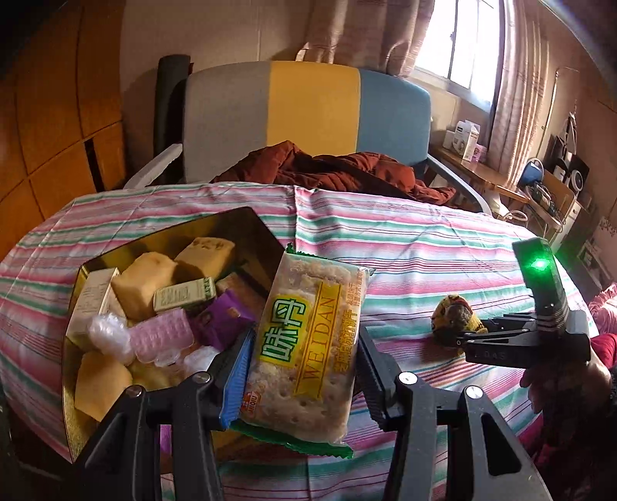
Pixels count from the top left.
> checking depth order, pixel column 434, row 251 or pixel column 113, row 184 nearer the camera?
Pixel column 434, row 251
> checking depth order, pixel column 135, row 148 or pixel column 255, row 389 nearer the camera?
Pixel column 255, row 389
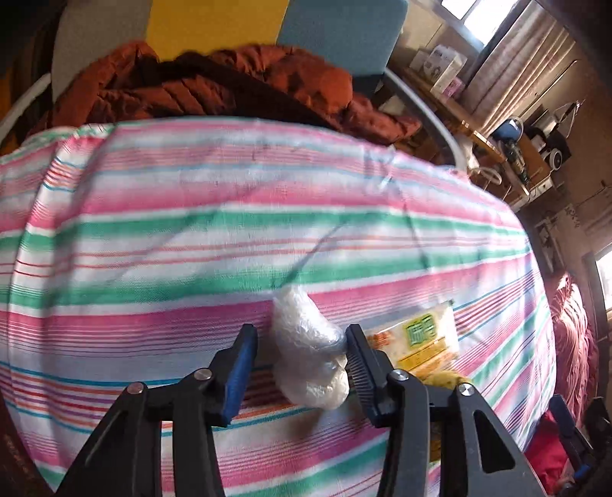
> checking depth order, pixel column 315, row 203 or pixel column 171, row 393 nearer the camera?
Pixel column 171, row 393
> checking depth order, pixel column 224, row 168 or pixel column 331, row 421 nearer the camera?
Pixel column 331, row 421
